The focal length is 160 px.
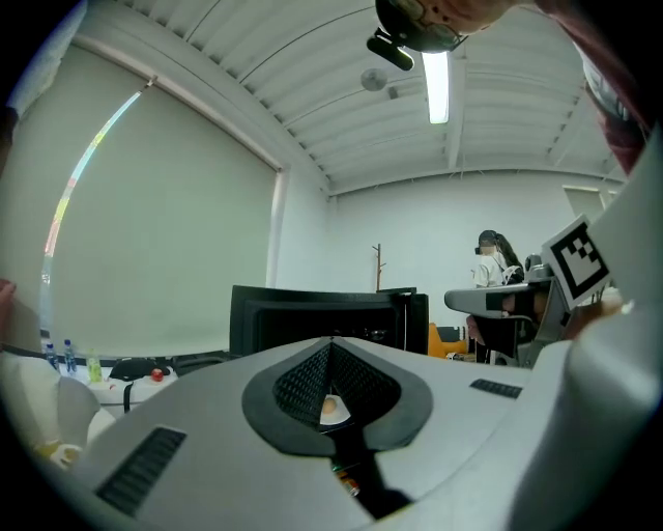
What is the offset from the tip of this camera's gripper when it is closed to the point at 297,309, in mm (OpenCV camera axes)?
(-64, 23, 143)

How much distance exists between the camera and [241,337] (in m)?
0.206

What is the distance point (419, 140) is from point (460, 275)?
5.880 feet

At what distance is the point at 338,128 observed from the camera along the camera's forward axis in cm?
150.8

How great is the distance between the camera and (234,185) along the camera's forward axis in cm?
127.8

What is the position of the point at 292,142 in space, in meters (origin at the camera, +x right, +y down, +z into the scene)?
(-0.489, -1.540, 1.658)

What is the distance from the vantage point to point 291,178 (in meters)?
1.759

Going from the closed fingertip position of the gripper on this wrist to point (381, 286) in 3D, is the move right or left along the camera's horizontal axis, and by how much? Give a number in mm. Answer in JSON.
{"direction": "right", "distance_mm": 657}

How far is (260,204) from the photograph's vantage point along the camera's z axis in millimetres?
1568

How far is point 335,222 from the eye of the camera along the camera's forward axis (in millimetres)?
2516

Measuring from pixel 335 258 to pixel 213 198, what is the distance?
1738mm

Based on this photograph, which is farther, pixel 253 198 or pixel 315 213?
pixel 315 213

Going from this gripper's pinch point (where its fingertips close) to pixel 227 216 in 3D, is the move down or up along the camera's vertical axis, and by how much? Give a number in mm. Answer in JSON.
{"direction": "up", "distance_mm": 484}

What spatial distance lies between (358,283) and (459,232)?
1.508m

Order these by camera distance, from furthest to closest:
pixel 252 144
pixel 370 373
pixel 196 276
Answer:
pixel 252 144 > pixel 196 276 > pixel 370 373

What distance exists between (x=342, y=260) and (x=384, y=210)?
99.4 centimetres

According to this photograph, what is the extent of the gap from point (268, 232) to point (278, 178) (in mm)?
753

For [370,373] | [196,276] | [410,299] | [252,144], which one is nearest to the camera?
[370,373]

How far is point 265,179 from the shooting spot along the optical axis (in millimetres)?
1630

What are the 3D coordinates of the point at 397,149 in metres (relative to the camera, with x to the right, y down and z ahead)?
(0.906, -1.571, 1.774)

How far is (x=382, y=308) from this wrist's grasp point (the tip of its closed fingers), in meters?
0.261

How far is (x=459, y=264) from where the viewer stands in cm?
159.8

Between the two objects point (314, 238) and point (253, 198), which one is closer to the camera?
point (253, 198)

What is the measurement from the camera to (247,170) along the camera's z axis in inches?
54.78

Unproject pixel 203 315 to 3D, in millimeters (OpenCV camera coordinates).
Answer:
(-982, 399, 973)

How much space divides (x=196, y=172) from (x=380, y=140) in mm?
2082
